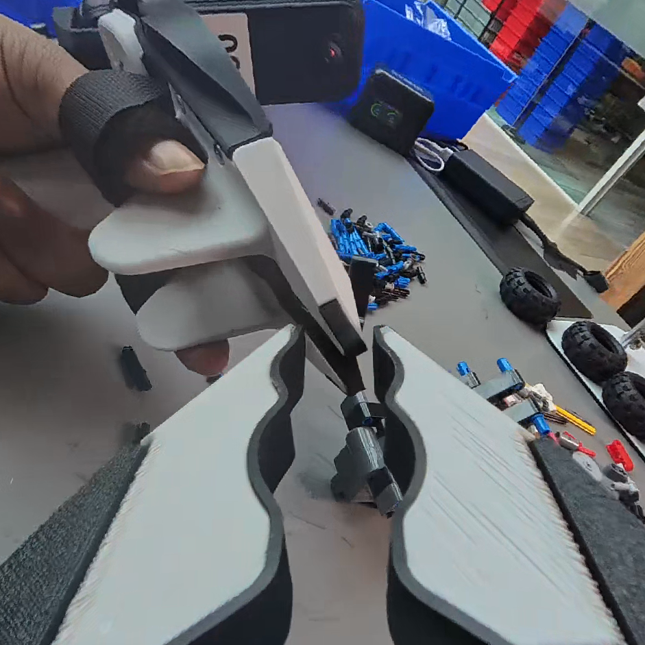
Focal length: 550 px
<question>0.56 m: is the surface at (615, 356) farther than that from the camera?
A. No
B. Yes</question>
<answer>A.</answer>
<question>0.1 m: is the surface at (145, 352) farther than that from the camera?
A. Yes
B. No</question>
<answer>A.</answer>
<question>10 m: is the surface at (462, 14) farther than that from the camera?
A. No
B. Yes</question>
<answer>A.</answer>
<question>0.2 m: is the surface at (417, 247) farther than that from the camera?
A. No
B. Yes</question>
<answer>B.</answer>
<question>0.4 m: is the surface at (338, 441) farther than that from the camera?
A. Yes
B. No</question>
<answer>B.</answer>
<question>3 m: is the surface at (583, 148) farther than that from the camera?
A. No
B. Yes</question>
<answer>B.</answer>
